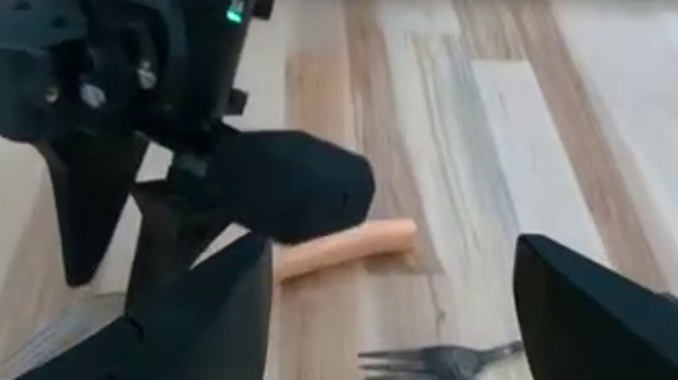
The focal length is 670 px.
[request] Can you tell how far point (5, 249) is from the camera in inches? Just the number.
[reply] 13.2
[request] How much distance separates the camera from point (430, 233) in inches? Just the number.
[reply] 14.3
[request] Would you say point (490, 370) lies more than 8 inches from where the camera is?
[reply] yes
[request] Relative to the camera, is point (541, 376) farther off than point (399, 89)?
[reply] no
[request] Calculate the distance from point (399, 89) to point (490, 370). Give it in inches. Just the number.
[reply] 8.0
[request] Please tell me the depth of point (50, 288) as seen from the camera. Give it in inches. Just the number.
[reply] 12.7
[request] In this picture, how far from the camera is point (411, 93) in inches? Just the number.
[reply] 17.4
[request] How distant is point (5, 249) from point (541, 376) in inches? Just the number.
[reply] 12.1
